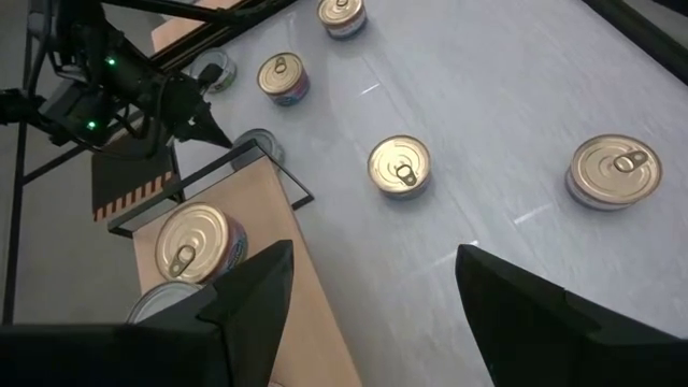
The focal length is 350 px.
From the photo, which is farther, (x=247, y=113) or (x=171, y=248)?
(x=247, y=113)

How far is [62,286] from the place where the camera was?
1.769 m

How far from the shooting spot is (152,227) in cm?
39.4

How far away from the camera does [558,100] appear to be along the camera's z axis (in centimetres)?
48.4

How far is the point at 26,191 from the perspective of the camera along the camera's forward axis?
7.018 feet

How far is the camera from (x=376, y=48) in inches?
24.10

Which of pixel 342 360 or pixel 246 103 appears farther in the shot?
pixel 246 103

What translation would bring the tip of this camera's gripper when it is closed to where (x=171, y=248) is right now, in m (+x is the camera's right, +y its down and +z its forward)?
(-0.187, 0.036, 0.241)

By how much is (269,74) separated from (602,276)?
0.566 m

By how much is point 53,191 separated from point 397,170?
242.7 cm

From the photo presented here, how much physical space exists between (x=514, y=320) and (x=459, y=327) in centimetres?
38.2

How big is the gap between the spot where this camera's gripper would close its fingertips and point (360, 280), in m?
0.379

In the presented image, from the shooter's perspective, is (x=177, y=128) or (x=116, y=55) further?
(x=177, y=128)

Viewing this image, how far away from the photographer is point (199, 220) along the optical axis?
0.353m

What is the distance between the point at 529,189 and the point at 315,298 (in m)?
0.313

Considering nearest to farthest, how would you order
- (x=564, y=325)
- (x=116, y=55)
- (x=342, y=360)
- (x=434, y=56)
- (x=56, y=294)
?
(x=564, y=325) < (x=342, y=360) < (x=116, y=55) < (x=434, y=56) < (x=56, y=294)

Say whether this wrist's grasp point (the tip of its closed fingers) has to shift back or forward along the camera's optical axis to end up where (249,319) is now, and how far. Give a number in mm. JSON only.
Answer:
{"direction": "back", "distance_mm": 40}

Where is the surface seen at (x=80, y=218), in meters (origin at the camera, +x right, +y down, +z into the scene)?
(-1.476, 0.129, 1.911)

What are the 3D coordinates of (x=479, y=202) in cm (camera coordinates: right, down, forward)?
(18.0, 1.0, 46.6)

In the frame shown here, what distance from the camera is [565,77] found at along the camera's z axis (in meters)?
0.492

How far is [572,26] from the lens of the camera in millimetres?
518

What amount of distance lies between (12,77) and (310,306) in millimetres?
3454

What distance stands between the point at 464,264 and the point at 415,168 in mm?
374

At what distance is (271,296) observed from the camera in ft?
0.267

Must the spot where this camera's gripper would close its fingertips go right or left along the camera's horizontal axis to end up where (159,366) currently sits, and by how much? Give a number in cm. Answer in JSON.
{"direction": "left", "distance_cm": 3.3}

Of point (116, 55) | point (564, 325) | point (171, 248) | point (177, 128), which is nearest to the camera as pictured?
point (564, 325)

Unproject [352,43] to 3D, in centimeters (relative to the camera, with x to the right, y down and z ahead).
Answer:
(1.1, -27.8, 63.4)
